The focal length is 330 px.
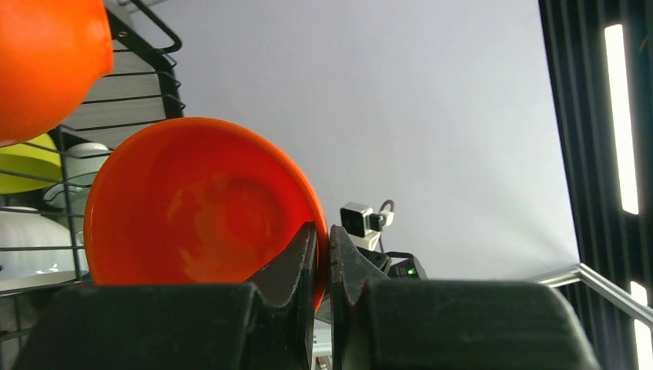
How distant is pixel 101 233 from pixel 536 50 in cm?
96.4

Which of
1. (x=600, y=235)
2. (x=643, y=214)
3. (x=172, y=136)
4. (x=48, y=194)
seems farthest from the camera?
(x=600, y=235)

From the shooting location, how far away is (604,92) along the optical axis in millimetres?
2336

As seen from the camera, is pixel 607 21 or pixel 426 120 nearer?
pixel 426 120

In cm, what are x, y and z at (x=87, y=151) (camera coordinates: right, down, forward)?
(-28.7, -4.3, 39.5)

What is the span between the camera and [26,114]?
0.470 feet

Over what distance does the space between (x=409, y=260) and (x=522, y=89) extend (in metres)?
0.616

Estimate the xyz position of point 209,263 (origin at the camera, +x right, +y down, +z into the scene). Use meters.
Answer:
(-0.064, 0.041, 0.180)

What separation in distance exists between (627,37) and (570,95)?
0.456 metres

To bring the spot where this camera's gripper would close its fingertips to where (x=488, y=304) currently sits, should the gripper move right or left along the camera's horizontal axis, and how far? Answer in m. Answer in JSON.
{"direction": "right", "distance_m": 0.018}

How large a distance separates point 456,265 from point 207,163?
917mm

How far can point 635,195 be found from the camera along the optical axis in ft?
7.364

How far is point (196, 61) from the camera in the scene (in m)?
0.805

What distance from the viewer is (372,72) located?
0.812 meters

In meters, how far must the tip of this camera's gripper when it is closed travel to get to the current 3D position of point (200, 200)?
0.069

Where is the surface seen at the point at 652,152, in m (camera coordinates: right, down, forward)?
(2.149, -0.230, 2.170)

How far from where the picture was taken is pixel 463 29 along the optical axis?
2.592 feet

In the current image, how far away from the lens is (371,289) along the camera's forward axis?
3.4cm

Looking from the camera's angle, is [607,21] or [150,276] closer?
[150,276]

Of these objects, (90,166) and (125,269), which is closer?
(125,269)

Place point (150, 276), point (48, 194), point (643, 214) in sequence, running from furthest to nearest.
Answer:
point (643, 214) → point (48, 194) → point (150, 276)

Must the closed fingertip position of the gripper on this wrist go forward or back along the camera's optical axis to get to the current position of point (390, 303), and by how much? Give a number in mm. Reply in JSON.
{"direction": "back", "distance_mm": 117}

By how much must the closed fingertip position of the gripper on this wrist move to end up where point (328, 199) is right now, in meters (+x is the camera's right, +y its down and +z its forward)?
(0.008, 0.014, 0.744)

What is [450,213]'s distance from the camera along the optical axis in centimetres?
90.1

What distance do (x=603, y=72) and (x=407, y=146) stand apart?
2.367 metres

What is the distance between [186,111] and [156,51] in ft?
1.906

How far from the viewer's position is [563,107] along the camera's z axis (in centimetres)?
244.7
